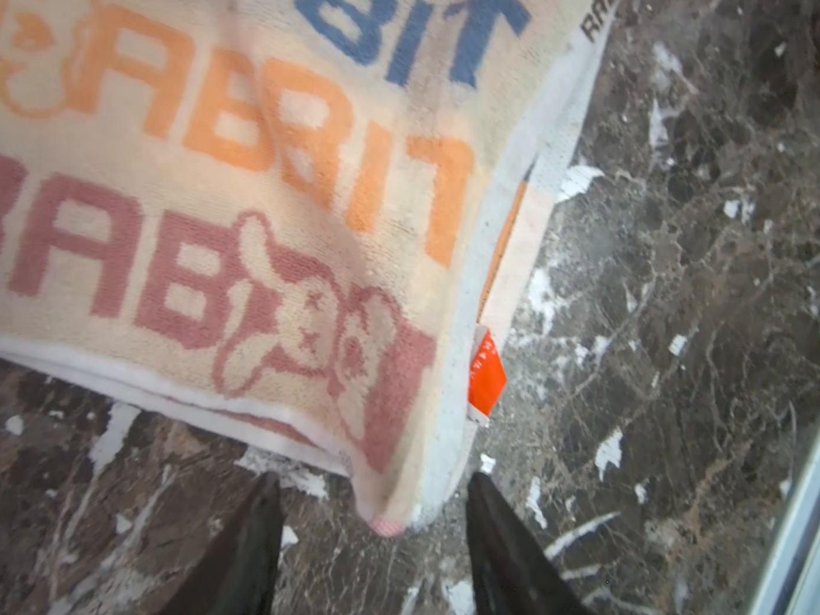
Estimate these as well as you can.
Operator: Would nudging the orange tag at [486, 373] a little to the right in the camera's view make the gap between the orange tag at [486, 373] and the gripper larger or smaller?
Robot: Larger
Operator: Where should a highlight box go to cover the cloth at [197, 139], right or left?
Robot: Left
